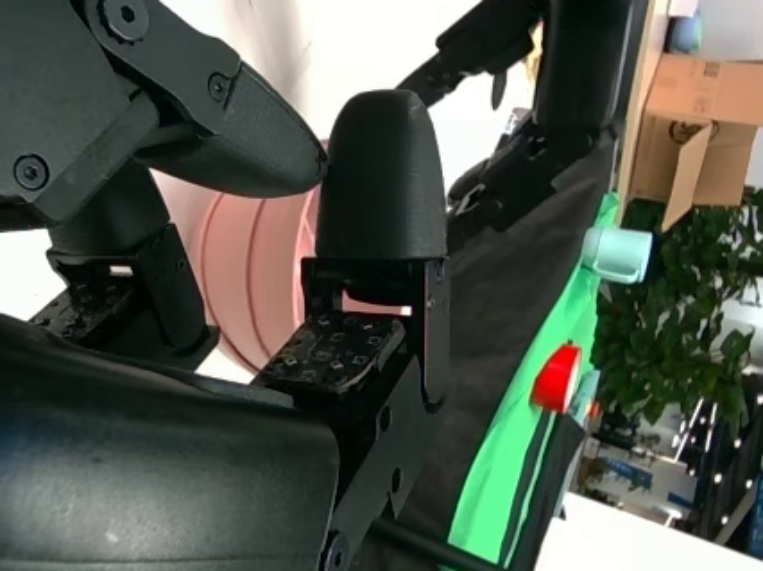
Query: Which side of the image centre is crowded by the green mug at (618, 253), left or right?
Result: Right
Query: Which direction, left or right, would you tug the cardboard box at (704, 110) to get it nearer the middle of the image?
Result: Left
